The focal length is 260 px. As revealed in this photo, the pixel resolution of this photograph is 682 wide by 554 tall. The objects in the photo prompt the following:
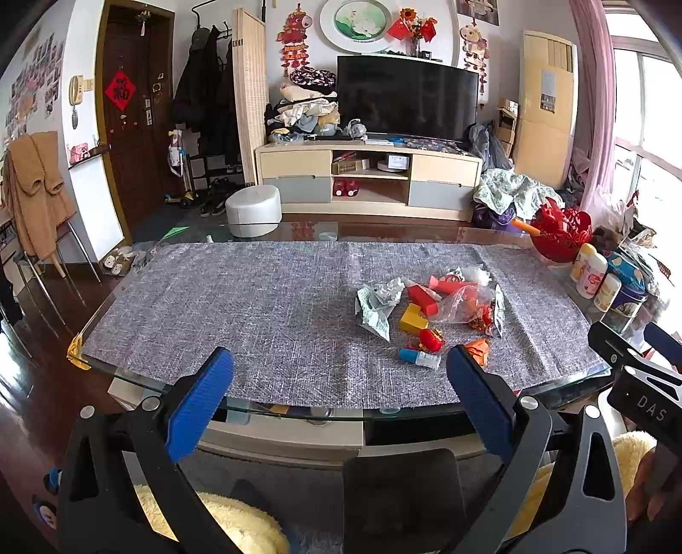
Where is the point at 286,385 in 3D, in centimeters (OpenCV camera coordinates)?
(-7.0, 14.0, 30.7)

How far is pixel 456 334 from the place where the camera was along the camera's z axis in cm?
37.5

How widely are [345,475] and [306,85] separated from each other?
2040 mm

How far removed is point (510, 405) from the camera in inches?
2.48

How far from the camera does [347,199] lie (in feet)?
5.631

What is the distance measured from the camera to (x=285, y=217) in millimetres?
1679

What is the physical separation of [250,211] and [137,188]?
1335 mm

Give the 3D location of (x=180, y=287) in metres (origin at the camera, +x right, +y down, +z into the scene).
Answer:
(-0.332, 0.027, 0.465)

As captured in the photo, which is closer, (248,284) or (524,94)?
(248,284)

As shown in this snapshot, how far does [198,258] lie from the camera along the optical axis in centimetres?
55.2

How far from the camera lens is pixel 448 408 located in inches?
10.91

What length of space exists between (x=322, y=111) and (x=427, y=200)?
3.105 ft

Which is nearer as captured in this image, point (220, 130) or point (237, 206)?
point (237, 206)

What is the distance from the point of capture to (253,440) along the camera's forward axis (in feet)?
1.282

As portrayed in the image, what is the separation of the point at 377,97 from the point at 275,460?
2.068 m

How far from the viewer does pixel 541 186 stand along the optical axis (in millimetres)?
1371

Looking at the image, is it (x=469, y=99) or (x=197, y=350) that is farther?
(x=469, y=99)
